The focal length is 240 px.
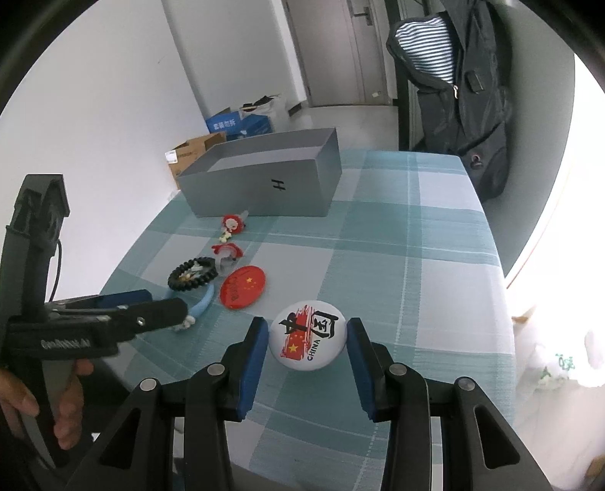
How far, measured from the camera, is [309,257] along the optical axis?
0.650ft

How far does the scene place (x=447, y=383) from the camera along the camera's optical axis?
0.063 m

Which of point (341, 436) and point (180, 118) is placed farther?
point (180, 118)

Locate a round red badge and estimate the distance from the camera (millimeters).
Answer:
[243, 290], 178 millimeters

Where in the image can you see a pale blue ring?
[204, 300]

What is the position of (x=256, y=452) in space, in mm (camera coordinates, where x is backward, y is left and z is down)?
(-95, 28, 119)

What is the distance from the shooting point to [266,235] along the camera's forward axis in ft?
0.760

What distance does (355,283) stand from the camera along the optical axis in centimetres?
16.9

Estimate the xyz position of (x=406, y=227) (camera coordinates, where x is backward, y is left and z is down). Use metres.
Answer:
(-0.197, -0.093, -0.017)

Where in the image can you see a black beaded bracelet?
(193, 274)

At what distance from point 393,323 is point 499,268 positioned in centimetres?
10.5

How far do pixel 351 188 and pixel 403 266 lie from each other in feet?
0.404

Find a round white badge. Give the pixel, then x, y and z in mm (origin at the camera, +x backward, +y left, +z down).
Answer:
[307, 335], at (-112, -3, 45)

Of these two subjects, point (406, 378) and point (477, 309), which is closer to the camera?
point (406, 378)

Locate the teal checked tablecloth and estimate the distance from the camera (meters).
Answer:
[397, 266], 0.171 meters

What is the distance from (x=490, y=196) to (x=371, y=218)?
33.3 cm

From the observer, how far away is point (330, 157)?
234mm

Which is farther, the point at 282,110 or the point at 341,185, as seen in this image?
the point at 282,110

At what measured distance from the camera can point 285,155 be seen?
0.295 meters

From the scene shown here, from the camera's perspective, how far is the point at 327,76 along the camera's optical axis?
1.946m

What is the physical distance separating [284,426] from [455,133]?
0.455 meters

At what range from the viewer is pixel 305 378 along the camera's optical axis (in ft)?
0.414

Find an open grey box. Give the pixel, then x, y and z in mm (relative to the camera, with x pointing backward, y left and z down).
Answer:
[263,185], at (-225, 38, -59)
